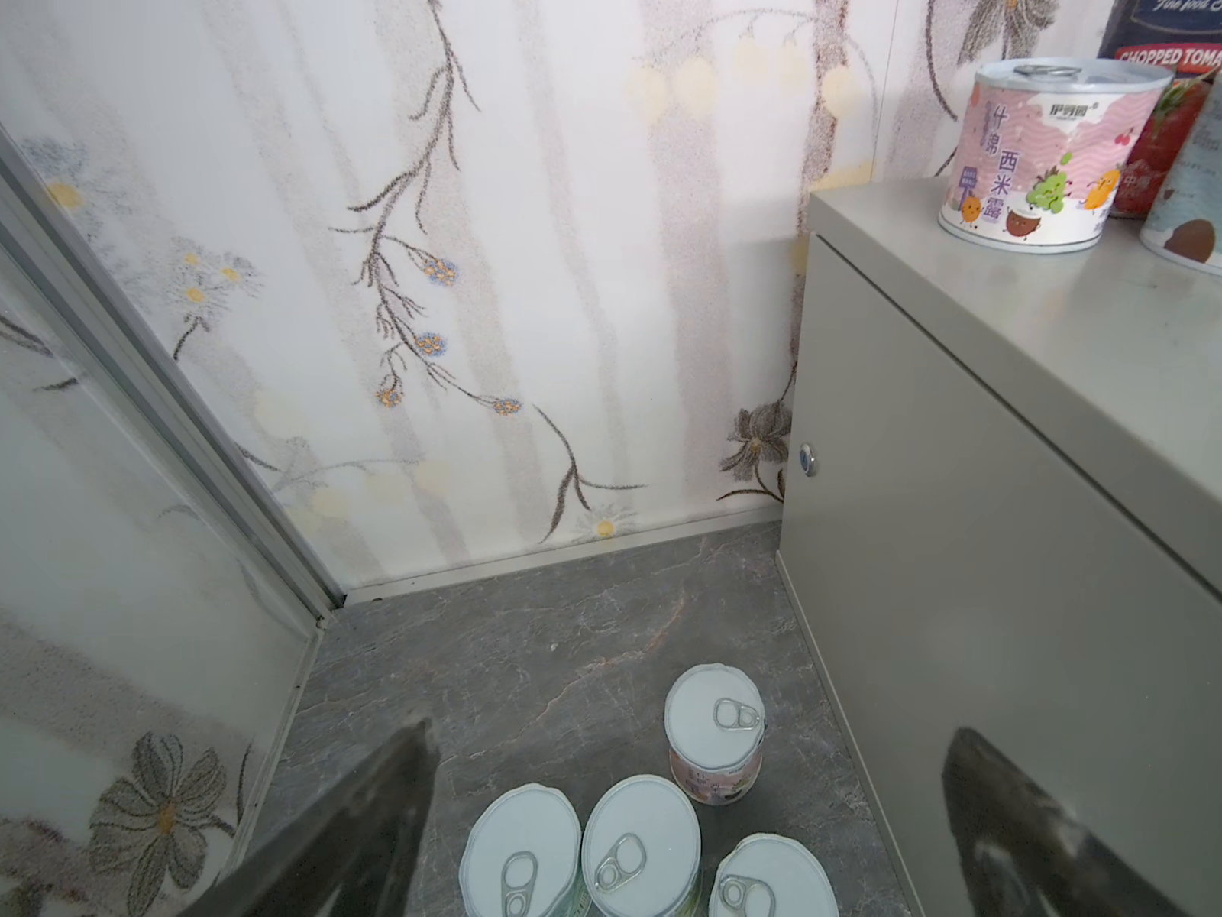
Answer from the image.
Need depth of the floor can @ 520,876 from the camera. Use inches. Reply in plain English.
The floor can @ 520,876 is at a depth of 12.3 in.
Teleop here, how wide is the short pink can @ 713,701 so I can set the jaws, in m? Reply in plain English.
In reality, the short pink can @ 713,701 is 0.070 m wide.
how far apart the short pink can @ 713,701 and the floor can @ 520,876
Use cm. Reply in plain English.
The segment joining the short pink can @ 713,701 and the floor can @ 520,876 has a length of 15.8 cm.
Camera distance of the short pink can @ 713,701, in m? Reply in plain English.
Relative to the camera, the short pink can @ 713,701 sits at a depth of 0.387 m.
